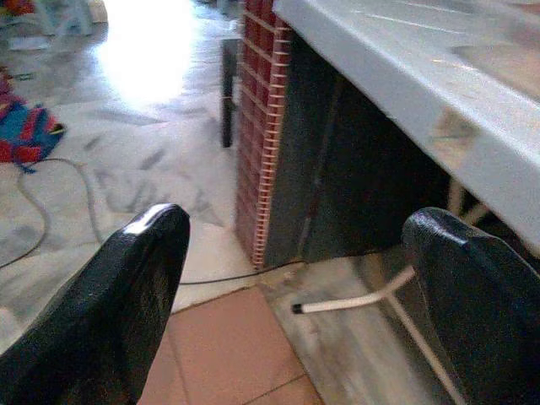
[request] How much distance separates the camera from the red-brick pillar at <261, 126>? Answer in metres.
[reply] 0.711 m
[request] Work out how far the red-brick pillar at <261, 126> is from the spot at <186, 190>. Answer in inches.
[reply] 23.8 in
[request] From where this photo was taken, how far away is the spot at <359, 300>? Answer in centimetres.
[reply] 86.9 cm
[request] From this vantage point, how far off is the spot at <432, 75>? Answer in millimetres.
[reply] 270 mm
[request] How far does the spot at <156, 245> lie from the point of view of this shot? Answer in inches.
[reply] 3.0 in
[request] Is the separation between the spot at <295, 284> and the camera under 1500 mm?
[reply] yes
